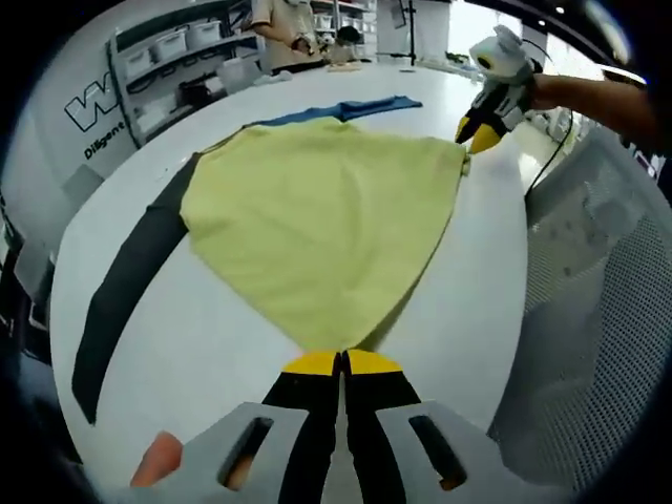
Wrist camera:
Q1. Please report the distance between the lens and the spot at pixel (222,305). [mm]
A1. 156

Q2. Which one is less deep in the scene, the spot at pixel (222,214) or the spot at pixel (293,355)?
A2. spot at pixel (293,355)

Q3. what depth is the spot at pixel (488,278) at
[mm]
A3. 155

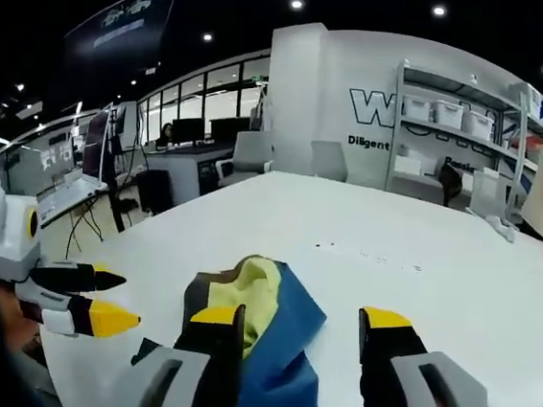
Q4. Please report the distance between the lens and the spot at pixel (295,172). [mm]
A4. 2514

Q5. Which one is less deep in the scene, the spot at pixel (460,207) or the spot at pixel (145,106)?
A5. spot at pixel (460,207)

Q6. what depth is the spot at pixel (337,119) at
[mm]
A6. 2322

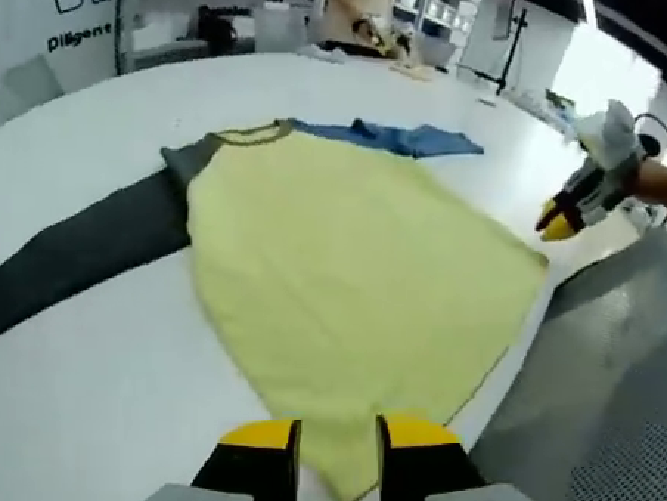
Q7. Please report the distance between the lens and the spot at pixel (340,188). [mm]
A7. 361

Q8. Which one is less deep in the scene, the spot at pixel (558,201) or the spot at pixel (84,283)?
A8. spot at pixel (84,283)

Q9. what depth is the spot at pixel (498,336) at
[mm]
A9. 248

